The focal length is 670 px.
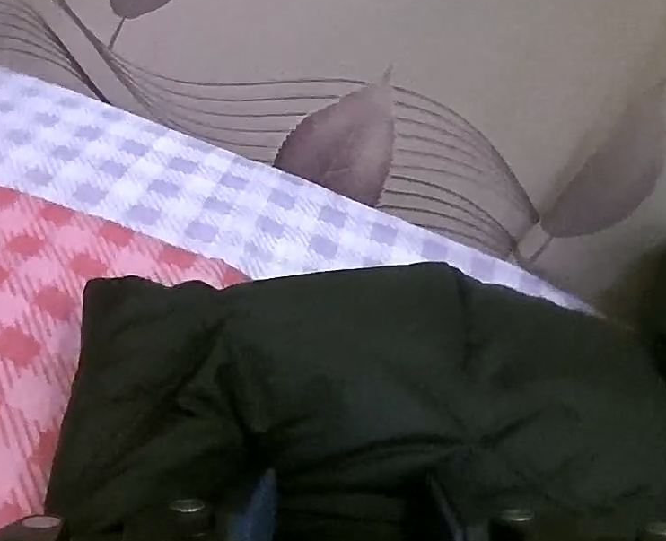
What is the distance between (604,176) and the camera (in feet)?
0.94

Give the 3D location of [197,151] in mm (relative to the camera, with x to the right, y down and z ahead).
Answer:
(-65, -58, 314)

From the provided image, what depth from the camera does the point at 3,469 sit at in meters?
0.14

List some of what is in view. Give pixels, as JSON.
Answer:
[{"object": "lilac checked band", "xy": [139, 160]}]

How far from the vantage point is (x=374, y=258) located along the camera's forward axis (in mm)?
290

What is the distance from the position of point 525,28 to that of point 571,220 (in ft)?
0.30

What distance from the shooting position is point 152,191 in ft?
0.89

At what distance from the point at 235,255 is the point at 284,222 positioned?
0.132ft

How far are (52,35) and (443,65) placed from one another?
20.5 centimetres

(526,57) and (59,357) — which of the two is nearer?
(59,357)

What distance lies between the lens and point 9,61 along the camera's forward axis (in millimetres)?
330

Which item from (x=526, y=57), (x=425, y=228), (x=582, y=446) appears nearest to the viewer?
(x=582, y=446)

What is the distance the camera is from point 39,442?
0.490 feet

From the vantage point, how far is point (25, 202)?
23.3 centimetres

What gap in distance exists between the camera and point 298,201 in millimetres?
308

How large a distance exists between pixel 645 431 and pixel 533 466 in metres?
0.05

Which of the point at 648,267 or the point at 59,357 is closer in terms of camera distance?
the point at 59,357

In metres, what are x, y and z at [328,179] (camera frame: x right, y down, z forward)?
(-0.003, -0.045, 0.333)
